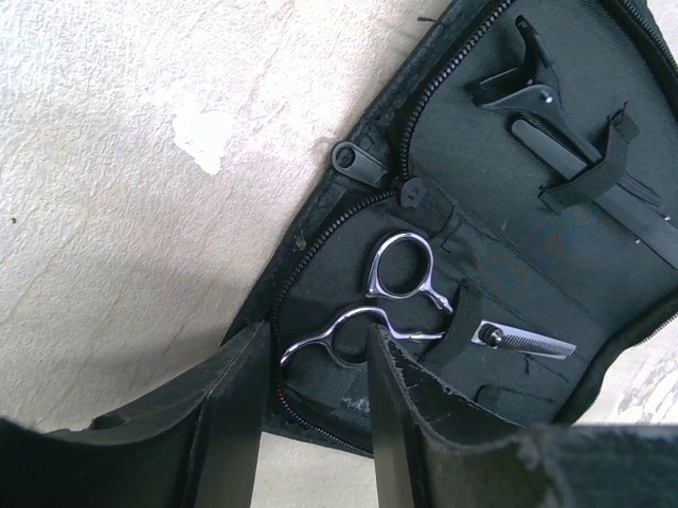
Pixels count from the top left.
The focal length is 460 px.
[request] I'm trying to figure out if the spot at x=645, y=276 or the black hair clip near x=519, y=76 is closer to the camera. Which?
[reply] black hair clip near x=519, y=76
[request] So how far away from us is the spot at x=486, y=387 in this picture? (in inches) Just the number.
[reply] 8.5
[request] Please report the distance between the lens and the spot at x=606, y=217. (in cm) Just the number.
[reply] 21.5
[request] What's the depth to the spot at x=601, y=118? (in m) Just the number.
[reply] 0.195
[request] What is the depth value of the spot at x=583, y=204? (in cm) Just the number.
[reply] 20.4
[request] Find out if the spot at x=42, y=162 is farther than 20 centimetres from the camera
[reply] No
